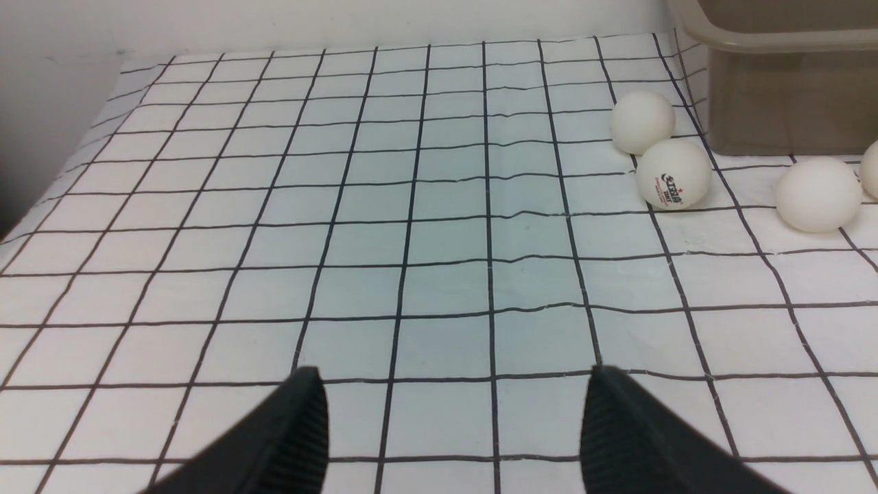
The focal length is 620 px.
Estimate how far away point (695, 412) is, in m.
0.25
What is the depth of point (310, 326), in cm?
29.7
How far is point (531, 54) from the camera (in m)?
0.49
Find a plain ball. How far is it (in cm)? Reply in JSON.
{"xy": [818, 194], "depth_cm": 30.5}
